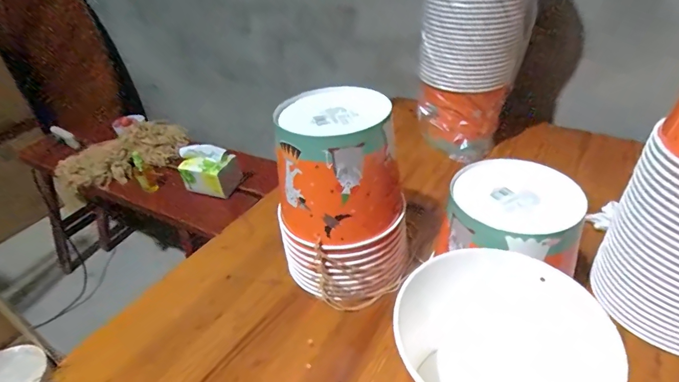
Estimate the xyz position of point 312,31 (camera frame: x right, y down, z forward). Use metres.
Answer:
(-0.072, -0.428, 1.055)

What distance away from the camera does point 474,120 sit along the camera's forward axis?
71.4 centimetres

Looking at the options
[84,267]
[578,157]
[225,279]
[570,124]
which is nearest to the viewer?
[225,279]

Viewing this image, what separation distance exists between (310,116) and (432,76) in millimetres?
333

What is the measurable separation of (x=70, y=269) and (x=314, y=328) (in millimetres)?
1569

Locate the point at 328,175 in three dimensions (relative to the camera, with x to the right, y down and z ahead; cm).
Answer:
(-1.1, -1.6, 40.6)

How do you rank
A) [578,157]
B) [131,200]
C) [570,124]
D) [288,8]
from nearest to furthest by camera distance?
[578,157] → [570,124] → [288,8] → [131,200]

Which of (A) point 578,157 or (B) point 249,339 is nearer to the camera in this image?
(B) point 249,339

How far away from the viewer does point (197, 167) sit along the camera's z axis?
1.03 m

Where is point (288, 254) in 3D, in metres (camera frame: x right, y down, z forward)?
(-0.067, 0.083, 0.521)

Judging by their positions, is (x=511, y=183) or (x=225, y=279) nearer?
(x=511, y=183)

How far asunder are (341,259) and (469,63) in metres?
0.41

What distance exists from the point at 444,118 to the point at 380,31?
1.732 feet

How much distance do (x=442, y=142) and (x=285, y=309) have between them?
1.396 ft

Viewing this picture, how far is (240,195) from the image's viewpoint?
1101mm

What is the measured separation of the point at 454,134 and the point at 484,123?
0.06 meters

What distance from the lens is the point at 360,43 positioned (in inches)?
44.67

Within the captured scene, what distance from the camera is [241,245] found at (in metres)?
0.61

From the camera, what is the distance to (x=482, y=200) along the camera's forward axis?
0.41m

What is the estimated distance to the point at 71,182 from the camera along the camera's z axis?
3.882ft

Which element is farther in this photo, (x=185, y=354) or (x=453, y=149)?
(x=453, y=149)

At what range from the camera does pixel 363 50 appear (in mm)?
1155

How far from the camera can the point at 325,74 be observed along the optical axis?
1.19 m
